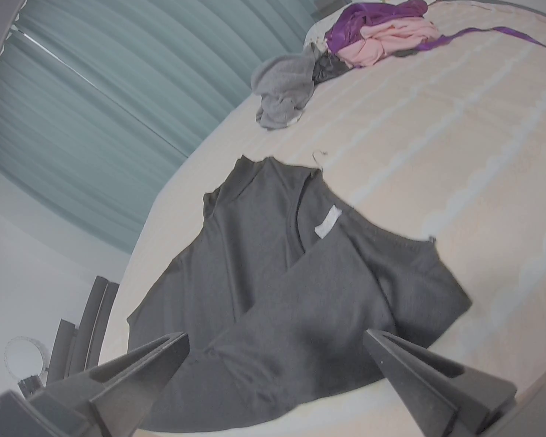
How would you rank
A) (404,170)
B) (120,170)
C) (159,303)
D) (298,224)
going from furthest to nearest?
(120,170) → (159,303) → (298,224) → (404,170)

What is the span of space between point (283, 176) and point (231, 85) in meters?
1.468

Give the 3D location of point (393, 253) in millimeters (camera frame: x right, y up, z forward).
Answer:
(94, -25, 133)

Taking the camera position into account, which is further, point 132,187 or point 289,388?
point 132,187

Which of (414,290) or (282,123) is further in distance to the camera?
(282,123)

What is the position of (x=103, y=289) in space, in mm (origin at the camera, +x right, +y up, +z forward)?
(-1939, -751, 1634)

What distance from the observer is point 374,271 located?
0.442 feet

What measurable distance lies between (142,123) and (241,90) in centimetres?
85.1

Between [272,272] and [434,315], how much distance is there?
0.495 ft

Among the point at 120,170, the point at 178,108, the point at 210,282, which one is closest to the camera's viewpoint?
the point at 210,282

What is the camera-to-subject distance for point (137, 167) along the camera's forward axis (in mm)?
1546

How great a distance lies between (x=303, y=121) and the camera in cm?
36.4

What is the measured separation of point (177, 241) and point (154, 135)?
1452 millimetres

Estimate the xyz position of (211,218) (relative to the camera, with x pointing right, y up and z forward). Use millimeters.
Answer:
(-119, 2, 366)

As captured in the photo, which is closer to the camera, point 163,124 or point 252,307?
point 252,307

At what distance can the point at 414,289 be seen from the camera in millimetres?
106

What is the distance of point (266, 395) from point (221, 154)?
65.3 cm

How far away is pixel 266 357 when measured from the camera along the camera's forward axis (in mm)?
141

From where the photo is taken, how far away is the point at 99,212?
171.2cm

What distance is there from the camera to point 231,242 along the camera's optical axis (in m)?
0.274

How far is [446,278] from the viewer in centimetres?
9.6

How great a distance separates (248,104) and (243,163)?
0.723 m

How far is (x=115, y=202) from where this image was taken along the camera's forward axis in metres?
1.703
